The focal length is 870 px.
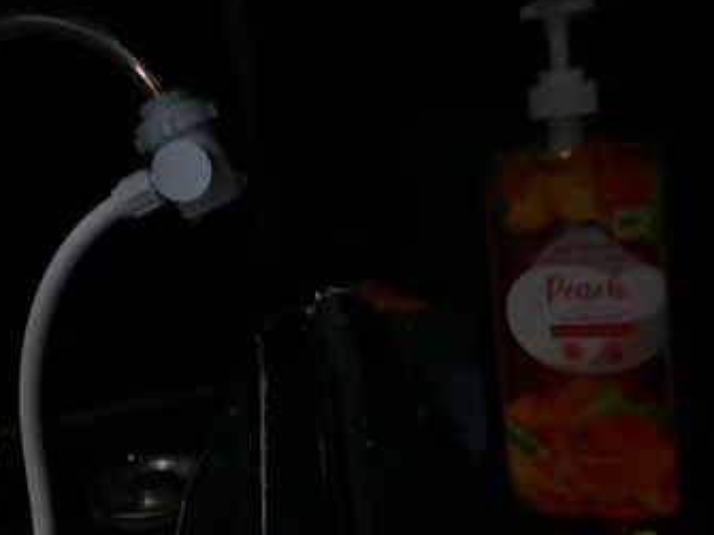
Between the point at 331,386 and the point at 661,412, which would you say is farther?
the point at 661,412

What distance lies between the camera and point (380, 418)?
0.081 metres

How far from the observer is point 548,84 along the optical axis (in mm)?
457

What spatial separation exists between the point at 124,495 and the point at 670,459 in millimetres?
311

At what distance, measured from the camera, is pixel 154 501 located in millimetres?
518

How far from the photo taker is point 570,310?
1.492 ft

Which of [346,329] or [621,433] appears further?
[621,433]

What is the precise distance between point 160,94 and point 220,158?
4.7 centimetres

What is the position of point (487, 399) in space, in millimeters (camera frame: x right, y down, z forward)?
(81, 83, 563)

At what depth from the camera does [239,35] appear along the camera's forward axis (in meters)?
0.534

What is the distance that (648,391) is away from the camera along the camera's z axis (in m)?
0.460

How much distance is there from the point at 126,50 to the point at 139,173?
69mm

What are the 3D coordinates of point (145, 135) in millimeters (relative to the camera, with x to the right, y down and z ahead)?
(-104, -65, 407)

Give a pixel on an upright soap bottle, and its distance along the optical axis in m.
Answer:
(585, 316), 0.454 m

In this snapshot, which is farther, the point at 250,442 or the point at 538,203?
the point at 538,203

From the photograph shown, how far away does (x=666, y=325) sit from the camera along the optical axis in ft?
1.492

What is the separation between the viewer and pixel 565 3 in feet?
1.447

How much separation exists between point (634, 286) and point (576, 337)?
0.038 metres
